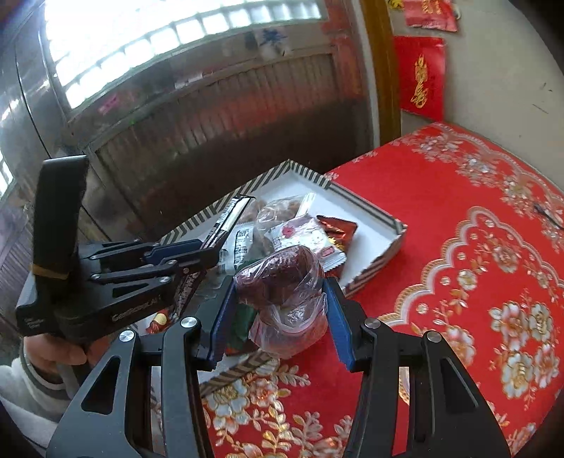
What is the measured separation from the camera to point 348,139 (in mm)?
608

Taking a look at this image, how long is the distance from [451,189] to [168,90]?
0.53 meters

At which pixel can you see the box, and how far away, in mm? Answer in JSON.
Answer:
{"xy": [391, 243], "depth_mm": 191}

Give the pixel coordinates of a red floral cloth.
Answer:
(476, 282)

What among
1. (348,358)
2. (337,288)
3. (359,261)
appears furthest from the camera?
(359,261)

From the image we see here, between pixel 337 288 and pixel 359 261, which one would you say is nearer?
pixel 337 288

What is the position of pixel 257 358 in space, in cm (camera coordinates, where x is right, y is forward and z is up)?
(-1.9, 16.3, -10.9)

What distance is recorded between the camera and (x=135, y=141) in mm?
338

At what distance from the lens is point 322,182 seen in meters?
0.30

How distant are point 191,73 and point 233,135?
0.17 meters

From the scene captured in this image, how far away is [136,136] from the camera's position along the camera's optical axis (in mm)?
334

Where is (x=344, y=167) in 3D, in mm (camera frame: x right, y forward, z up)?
(115, 359, 111)

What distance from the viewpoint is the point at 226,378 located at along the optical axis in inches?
6.24

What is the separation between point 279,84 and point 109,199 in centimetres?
46.1

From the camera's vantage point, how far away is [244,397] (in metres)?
0.16

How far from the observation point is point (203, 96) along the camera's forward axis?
1.177ft

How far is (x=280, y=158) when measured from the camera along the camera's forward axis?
0.53m

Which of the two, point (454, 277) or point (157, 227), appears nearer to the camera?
point (454, 277)

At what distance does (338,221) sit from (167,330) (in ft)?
0.68
